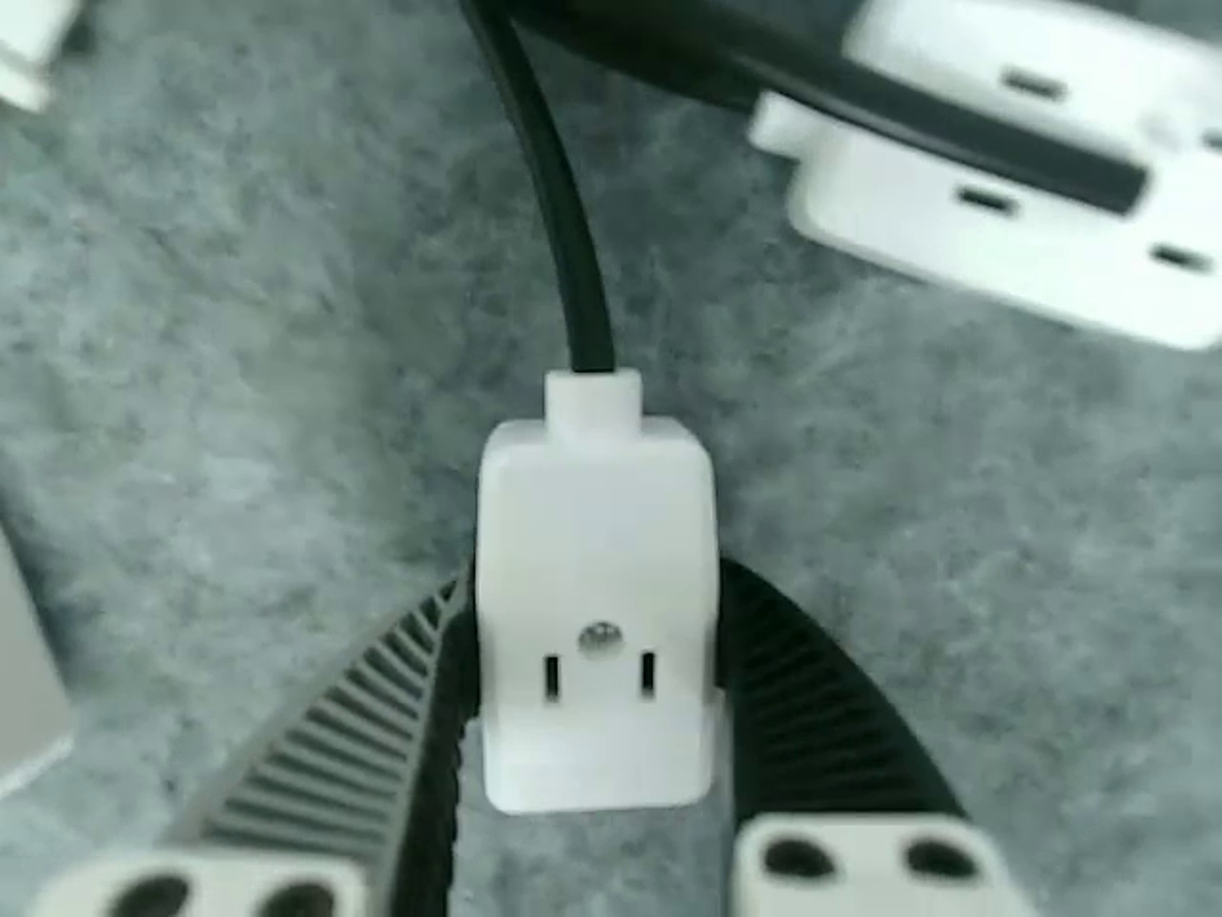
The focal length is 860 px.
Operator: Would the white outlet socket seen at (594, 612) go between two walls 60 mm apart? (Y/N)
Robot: Y
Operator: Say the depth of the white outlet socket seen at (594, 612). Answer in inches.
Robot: 4 in
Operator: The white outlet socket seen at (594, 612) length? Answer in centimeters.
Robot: 5 cm
